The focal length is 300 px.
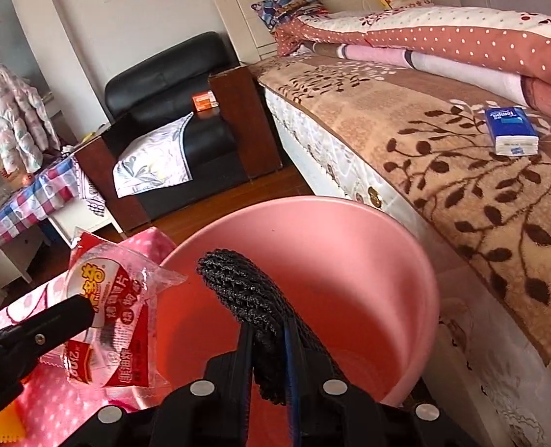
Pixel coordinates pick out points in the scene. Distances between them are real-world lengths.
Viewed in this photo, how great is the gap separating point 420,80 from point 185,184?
1.150 metres

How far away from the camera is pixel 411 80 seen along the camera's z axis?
0.520 metres

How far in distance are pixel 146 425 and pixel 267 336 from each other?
6.1 cm

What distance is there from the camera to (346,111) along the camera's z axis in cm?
51.3

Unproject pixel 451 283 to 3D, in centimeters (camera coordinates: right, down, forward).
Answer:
(19.8, 6.3, 29.2)

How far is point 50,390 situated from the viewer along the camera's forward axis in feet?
0.701

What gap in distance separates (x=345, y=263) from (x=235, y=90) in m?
1.141

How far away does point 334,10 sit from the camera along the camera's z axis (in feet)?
4.927

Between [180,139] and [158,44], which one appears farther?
[158,44]

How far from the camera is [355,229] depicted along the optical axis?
25.7cm

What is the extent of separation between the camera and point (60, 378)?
0.738ft

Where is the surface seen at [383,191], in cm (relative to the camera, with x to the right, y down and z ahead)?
(16.3, -5.0, 43.5)

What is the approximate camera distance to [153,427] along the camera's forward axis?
0.056 m

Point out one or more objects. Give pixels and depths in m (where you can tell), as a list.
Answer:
- open pink bin [363,268]: 0.271 m
- black mesh roll [246,292]

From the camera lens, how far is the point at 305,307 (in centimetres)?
34.1

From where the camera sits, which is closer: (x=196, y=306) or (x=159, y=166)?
(x=196, y=306)

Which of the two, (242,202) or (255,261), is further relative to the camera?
(242,202)

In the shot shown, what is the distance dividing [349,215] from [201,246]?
13.8 cm
